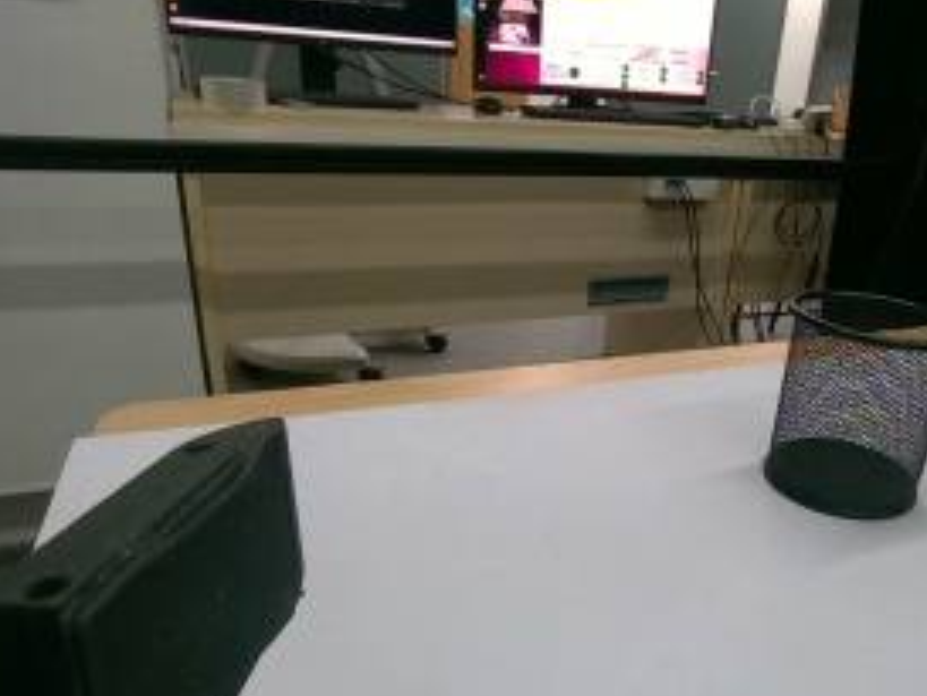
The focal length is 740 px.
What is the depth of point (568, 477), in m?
0.40
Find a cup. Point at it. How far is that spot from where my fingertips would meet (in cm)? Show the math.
Where the fingertips would meet: pixel (638, 446), depth: about 11.4 cm
Cup: pixel (877, 344), depth: about 33.9 cm
Forward = object depth - fingertip depth = 33.9 - 11.4 = 22.5 cm
Right of the fingertips: about 13.0 cm
Down from the fingertips: about -3.2 cm
Total distance = sqrt(forward^2 + right^2 + down^2) = sqrt(22.5^2 + 13.0^2 + (-3.2)^2) = 26.2 cm
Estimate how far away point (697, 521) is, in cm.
36.9
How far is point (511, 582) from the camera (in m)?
0.31
